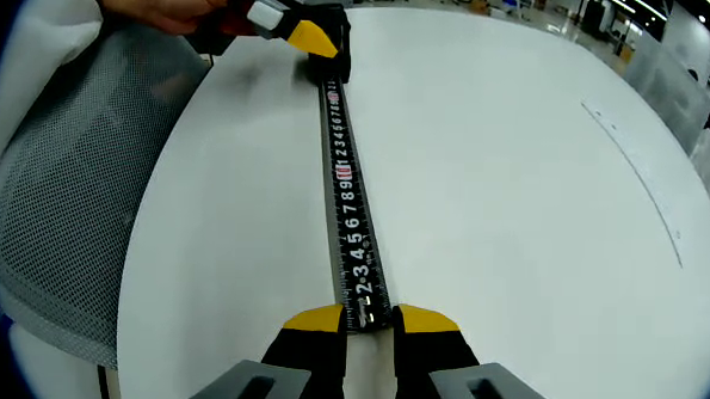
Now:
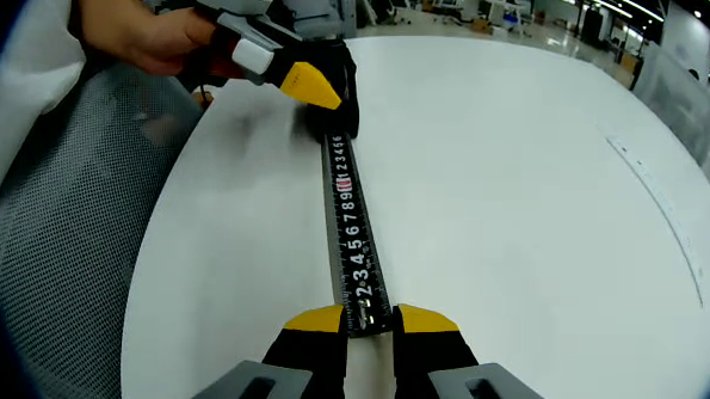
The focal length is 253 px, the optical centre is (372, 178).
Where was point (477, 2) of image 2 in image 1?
out of view
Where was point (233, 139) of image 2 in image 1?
[237, 89]
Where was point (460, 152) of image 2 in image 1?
[439, 99]
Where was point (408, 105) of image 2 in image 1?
[396, 62]
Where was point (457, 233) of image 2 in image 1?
[432, 157]
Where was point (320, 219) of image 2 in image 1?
[315, 143]
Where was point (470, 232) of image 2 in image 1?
[444, 157]
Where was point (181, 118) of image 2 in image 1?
[188, 78]
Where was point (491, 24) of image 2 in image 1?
[489, 5]
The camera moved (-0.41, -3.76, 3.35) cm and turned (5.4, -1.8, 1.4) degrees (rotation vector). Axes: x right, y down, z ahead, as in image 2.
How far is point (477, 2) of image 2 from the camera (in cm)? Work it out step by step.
Same point in image 1: out of view, so can't triangulate
Estimated depth ≈ 337.4 cm
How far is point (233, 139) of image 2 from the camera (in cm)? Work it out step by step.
Same point in image 1: (237, 89)
Lens distortion: too large to triangulate
Estimated depth ≈ 26.1 cm
